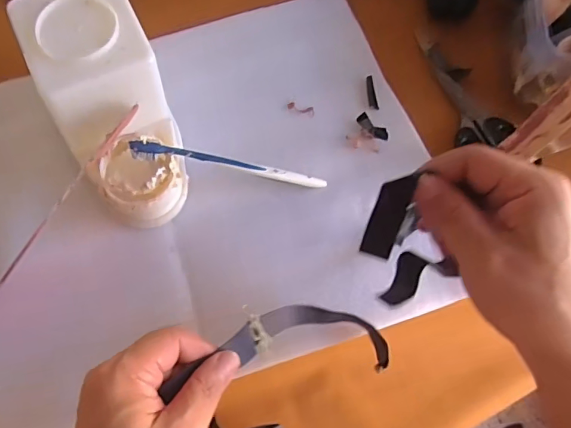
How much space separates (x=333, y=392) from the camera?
1.597ft

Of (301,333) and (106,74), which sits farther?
(301,333)

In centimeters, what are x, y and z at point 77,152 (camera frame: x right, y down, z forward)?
(-19.3, -5.6, 42.5)

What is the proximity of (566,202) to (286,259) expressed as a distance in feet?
0.75

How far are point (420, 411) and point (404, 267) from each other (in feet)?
0.78

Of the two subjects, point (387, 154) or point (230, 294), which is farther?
point (387, 154)

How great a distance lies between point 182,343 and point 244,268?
0.526 ft

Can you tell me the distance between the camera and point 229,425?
438mm

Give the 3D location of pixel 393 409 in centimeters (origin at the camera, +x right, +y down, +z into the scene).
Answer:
(10.8, 20.1, 48.3)

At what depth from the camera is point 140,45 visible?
0.39 m

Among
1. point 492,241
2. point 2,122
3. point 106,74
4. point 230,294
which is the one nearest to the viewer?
point 492,241

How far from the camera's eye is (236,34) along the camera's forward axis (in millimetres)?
519

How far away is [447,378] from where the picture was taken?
1.643ft

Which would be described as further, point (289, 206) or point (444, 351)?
point (444, 351)

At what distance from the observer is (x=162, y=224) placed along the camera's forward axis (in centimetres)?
44.2

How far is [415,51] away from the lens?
55.6 centimetres

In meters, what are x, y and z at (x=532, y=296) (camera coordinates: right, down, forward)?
(0.127, 0.045, 0.264)

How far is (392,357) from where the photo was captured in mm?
514

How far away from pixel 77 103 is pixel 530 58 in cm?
39.9

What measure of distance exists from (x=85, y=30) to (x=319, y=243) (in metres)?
0.27

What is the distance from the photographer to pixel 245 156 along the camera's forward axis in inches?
19.18

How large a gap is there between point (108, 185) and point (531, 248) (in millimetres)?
321

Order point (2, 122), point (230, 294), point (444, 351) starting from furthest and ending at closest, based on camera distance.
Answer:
point (444, 351)
point (2, 122)
point (230, 294)
